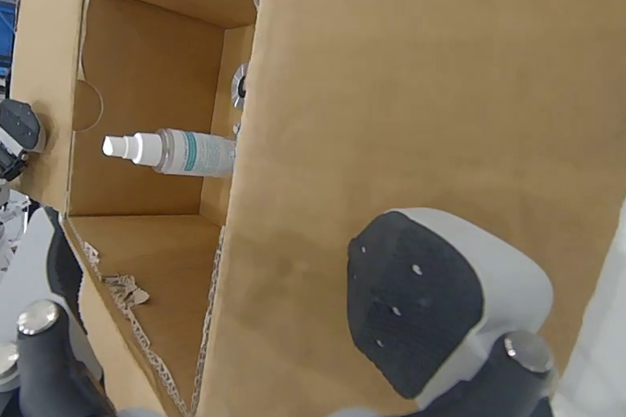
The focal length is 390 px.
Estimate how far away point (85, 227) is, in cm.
36.8
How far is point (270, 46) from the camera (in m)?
0.122
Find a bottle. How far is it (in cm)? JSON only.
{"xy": [171, 152], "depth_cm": 32.6}
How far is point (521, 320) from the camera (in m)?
0.073
